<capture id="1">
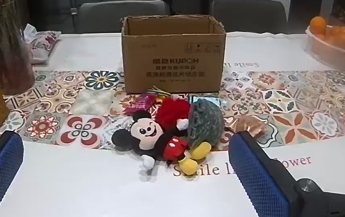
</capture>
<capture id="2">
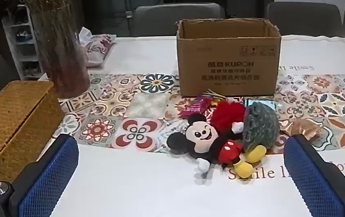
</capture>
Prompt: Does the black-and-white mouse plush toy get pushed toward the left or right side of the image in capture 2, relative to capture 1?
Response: right

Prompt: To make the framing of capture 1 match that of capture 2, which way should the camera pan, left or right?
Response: left

